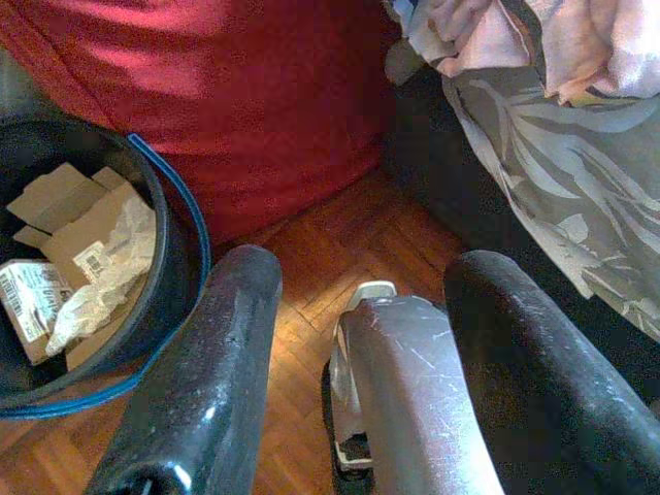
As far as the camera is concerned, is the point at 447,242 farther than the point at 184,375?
Yes

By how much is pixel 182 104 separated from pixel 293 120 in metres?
0.148

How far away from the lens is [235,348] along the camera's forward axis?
0.064m

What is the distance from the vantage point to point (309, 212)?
688mm

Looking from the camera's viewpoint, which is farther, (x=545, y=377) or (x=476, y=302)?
(x=476, y=302)

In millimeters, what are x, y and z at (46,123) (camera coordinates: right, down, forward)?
(-313, -139, 462)

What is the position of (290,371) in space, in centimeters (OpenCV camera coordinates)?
(-5.6, 18.7, 62.1)

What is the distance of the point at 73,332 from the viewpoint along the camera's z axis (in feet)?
1.559

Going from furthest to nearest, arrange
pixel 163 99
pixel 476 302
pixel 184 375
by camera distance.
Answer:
1. pixel 163 99
2. pixel 476 302
3. pixel 184 375

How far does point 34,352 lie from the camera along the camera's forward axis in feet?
1.539

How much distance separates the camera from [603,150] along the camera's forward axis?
0.336m

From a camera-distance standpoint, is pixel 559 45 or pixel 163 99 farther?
pixel 163 99

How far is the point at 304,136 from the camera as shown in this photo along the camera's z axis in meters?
0.554

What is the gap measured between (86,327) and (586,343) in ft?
1.739

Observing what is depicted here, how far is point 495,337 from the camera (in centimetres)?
7.7

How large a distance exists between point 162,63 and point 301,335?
16.32 inches

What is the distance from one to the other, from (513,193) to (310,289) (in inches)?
13.22

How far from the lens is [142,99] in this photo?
396 mm

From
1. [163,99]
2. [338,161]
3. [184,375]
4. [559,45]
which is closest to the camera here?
[184,375]

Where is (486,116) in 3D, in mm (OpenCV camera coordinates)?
(158, -131, 409)

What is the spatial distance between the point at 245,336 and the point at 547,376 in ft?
0.154

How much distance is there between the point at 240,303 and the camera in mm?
72

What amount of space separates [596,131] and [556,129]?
0.105 feet
